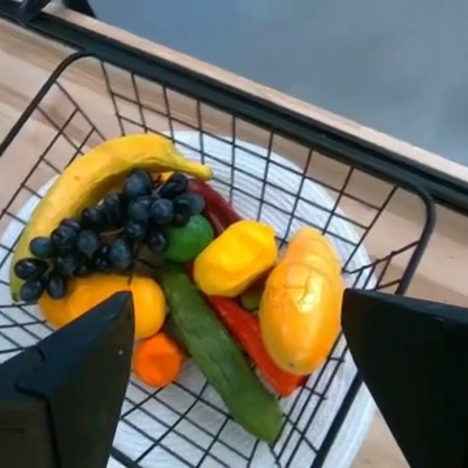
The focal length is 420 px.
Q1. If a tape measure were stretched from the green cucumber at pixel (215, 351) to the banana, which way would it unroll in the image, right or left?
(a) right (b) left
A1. b

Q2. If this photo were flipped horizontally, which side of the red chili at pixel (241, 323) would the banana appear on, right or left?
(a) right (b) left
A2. a

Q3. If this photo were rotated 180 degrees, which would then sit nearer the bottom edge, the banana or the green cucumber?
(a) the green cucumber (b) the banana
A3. b

